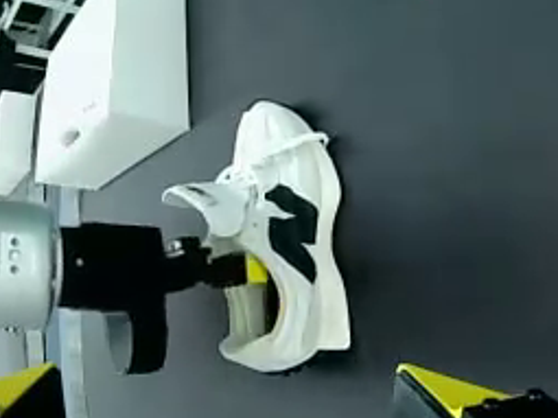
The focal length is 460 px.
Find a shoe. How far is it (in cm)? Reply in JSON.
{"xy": [268, 209], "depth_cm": 42.0}
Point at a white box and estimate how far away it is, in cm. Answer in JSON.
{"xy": [117, 71], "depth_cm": 63.3}
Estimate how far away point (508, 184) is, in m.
0.325
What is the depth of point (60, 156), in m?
0.791
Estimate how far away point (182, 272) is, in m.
0.355
